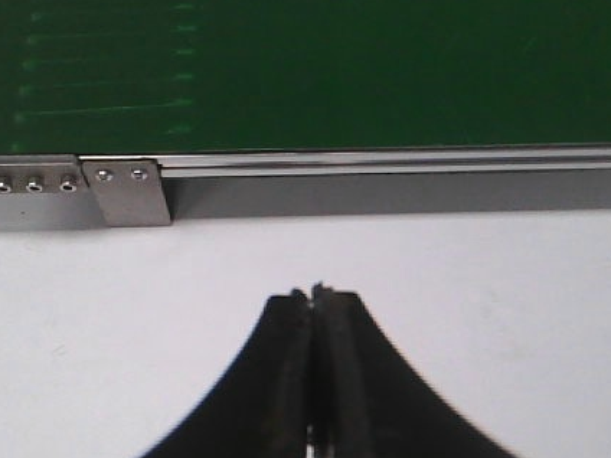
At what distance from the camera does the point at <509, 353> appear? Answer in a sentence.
The depth of the point at <509, 353> is 36.0 centimetres.
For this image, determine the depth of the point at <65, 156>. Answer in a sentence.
The depth at the point at <65, 156> is 31.4 centimetres.
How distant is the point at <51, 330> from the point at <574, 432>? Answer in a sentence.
From the point at <574, 432> to the point at <51, 330> it is 25.7 centimetres.
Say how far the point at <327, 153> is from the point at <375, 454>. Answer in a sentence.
The actual distance between the point at <327, 153> and the point at <375, 454> is close to 25.8 centimetres.
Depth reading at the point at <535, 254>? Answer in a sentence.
In camera coordinates, the point at <535, 254> has a depth of 38.3 centimetres.
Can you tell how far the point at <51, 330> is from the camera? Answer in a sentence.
The depth of the point at <51, 330> is 35.4 centimetres.
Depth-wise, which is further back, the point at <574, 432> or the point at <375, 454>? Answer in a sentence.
Of the two, the point at <574, 432> and the point at <375, 454>, the farther is the point at <574, 432>.
